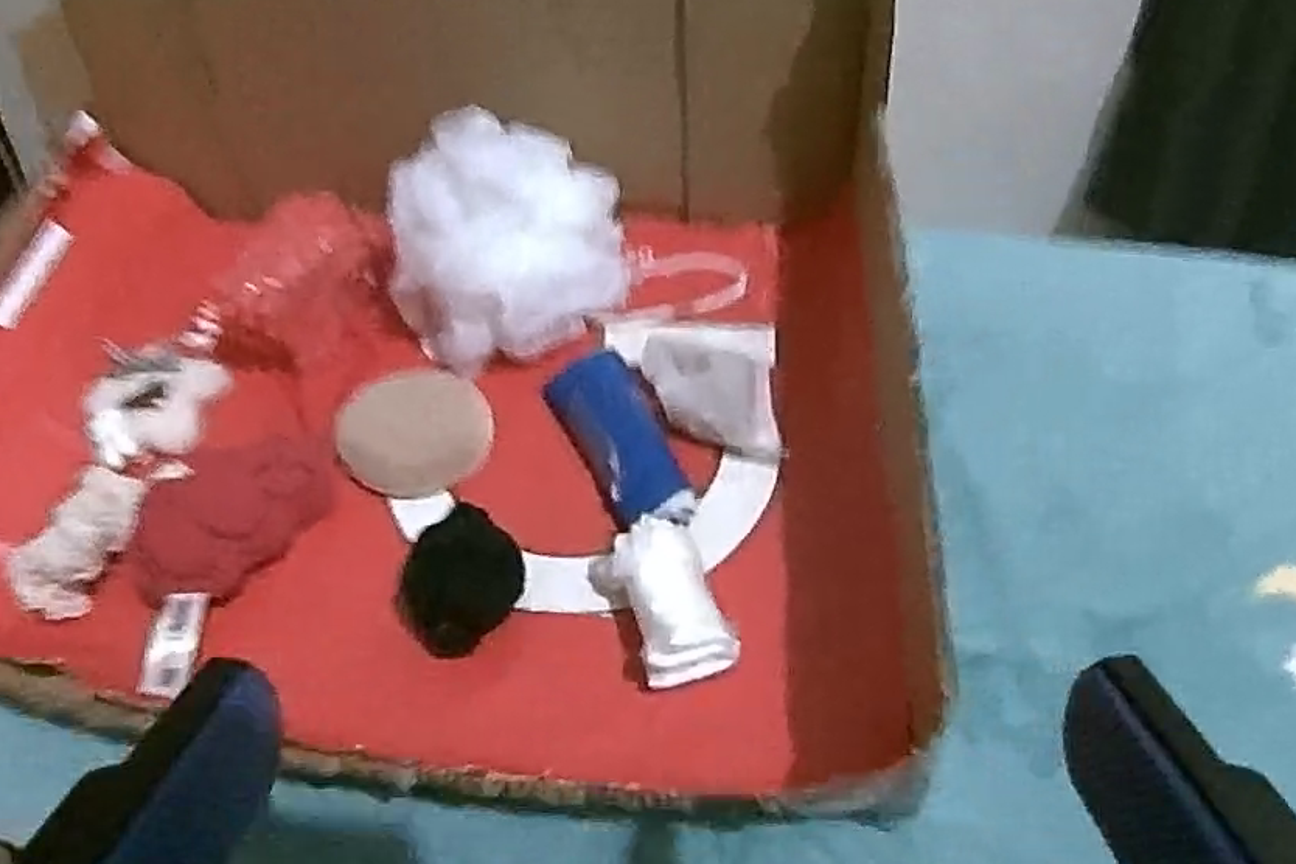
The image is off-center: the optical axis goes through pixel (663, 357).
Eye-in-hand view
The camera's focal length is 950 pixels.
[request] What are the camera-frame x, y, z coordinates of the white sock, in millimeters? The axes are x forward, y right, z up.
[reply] (256, 2, -58)
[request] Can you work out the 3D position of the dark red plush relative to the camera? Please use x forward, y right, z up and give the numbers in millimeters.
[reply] (266, -132, -39)
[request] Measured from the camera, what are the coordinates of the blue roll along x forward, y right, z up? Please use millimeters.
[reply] (307, -18, -16)
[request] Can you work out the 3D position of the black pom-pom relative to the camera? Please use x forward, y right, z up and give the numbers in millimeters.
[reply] (258, -58, -52)
